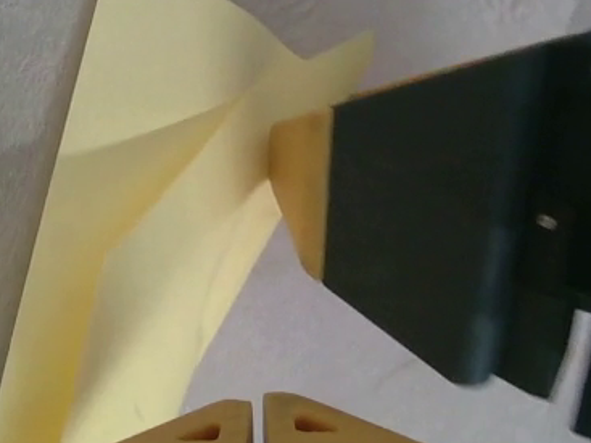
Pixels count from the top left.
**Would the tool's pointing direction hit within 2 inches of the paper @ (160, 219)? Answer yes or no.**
yes

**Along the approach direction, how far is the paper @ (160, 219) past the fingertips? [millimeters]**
52 millimeters

